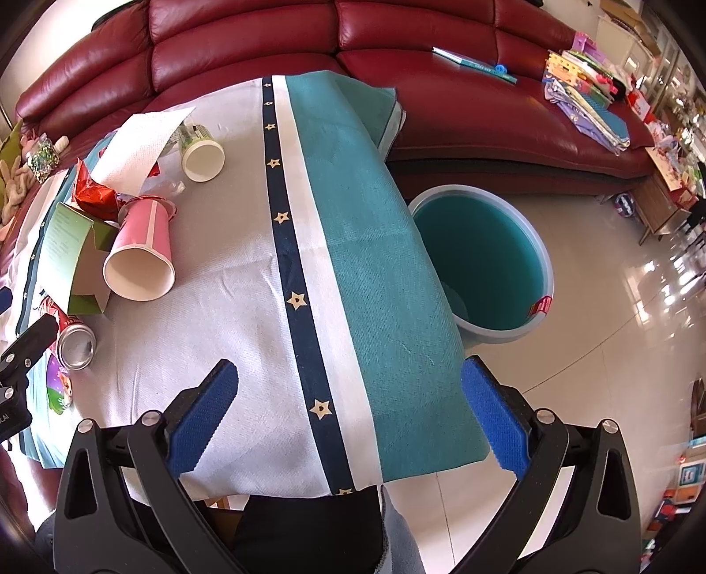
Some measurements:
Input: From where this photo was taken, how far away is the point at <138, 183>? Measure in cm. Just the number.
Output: 20.6
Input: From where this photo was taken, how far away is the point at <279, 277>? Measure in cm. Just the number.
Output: 23.2
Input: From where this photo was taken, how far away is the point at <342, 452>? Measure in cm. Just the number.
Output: 18.1
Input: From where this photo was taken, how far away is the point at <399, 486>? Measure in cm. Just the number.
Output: 53.6
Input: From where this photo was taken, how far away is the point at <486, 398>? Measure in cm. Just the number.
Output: 8.3
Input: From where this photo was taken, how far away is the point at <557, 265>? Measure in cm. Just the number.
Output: 81.8
